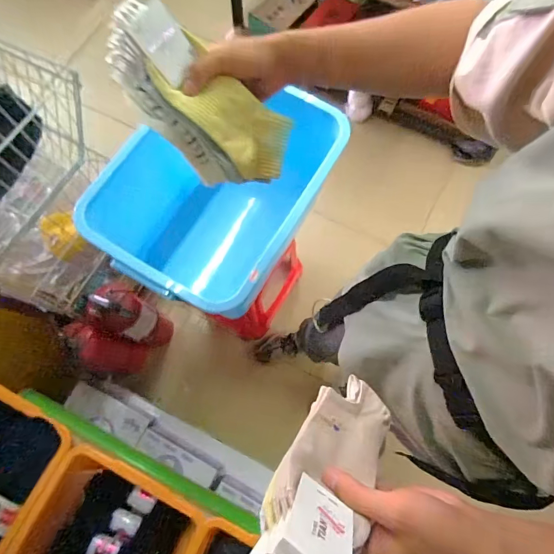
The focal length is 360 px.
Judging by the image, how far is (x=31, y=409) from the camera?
0.682 metres

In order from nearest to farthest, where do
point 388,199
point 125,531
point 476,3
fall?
point 476,3 → point 125,531 → point 388,199

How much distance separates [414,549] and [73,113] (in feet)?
2.867

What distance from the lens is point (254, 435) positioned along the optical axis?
5.787 feet

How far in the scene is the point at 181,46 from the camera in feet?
1.302

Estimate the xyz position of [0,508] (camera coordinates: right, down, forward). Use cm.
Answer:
(-50.3, 42.3, 66.5)

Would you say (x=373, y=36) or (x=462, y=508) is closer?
(x=462, y=508)

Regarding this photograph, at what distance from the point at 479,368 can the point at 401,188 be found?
1.244 m

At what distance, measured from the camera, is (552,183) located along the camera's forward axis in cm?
22.7

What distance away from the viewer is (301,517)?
237mm

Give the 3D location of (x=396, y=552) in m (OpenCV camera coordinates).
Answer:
(0.088, 0.203, 0.264)

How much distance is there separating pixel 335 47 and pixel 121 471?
0.761 m

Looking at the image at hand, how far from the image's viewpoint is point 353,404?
342 mm

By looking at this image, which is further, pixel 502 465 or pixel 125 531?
pixel 125 531

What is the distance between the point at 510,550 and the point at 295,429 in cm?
166.0

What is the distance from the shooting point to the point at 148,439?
3.371ft

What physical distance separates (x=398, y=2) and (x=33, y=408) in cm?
146.4

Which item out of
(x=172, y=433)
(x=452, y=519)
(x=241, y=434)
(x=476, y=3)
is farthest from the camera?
(x=241, y=434)

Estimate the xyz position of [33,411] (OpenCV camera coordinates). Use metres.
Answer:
(-0.452, 0.251, 0.679)

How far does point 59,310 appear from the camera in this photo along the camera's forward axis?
94.8cm

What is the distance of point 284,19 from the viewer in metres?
1.517

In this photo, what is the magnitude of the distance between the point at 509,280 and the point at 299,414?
1642 mm

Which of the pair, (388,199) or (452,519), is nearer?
(452,519)
